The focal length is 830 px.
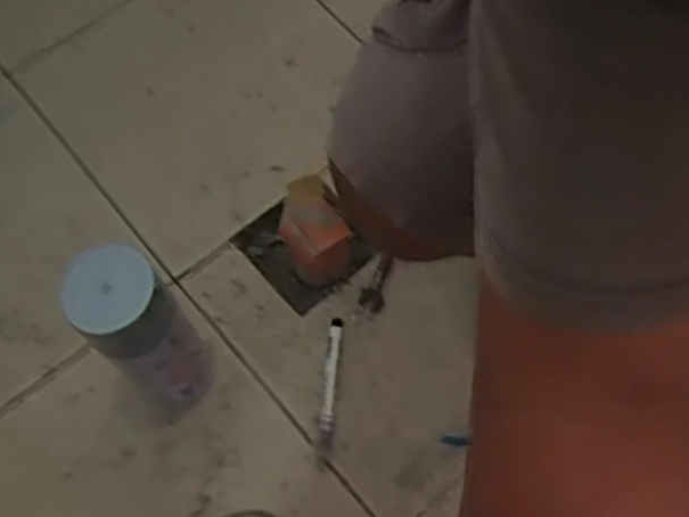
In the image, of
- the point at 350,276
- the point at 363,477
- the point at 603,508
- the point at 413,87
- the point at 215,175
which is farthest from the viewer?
the point at 215,175

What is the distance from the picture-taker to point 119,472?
2.324ft

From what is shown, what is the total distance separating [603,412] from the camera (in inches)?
10.47

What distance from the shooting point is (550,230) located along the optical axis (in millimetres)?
245

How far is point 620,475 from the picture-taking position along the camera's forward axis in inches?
10.56

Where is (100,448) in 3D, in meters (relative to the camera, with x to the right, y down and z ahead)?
(-0.208, 0.162, 0.714)

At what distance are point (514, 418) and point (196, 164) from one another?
597mm

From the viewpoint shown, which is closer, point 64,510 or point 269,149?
point 64,510

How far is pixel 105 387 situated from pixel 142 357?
0.529 ft

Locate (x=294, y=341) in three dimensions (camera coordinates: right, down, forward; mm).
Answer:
(-46, 75, 755)

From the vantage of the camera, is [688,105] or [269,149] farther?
[269,149]

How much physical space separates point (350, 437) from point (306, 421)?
0.041 meters

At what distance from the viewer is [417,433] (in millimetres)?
687

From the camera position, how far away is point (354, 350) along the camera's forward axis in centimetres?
72.0

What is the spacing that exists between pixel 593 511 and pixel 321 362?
48.0cm

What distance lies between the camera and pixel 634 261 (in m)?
0.238

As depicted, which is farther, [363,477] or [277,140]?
[277,140]

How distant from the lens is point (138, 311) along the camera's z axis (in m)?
0.536

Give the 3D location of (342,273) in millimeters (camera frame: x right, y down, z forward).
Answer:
(-2, 14, 741)

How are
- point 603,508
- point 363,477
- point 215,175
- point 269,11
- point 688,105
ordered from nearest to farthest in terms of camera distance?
point 688,105 < point 603,508 < point 363,477 < point 215,175 < point 269,11

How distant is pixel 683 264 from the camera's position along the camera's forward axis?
0.777ft

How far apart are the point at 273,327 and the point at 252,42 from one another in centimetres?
33.1

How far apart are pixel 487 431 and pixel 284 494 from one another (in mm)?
430
